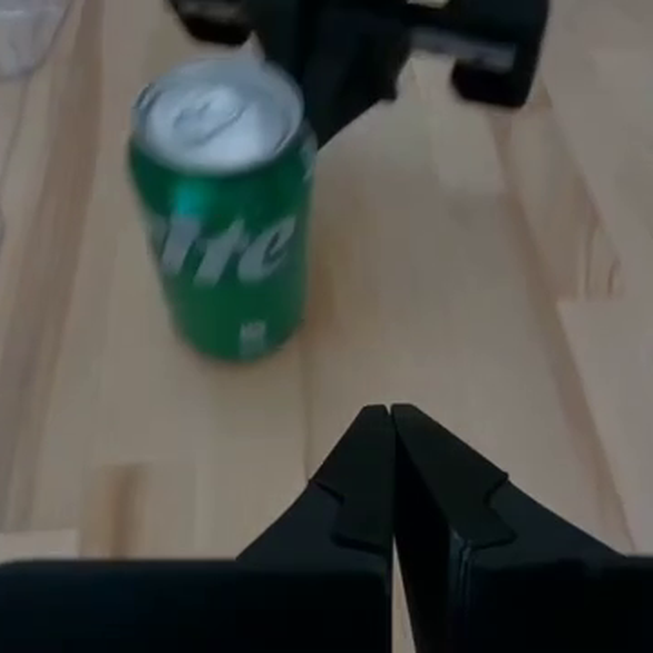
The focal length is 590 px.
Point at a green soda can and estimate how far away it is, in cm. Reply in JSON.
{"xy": [224, 138], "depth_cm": 20.1}
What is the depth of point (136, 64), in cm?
39.1
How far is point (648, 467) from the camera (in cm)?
26.9
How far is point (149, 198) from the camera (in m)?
0.209
